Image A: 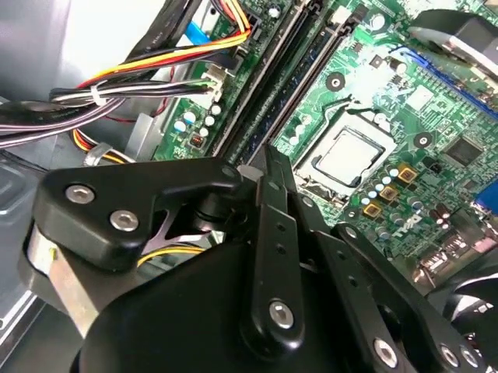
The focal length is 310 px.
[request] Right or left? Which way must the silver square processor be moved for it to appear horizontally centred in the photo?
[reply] Left
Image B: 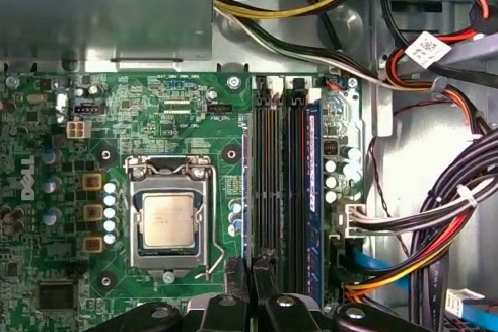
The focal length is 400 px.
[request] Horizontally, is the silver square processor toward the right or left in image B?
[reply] Left
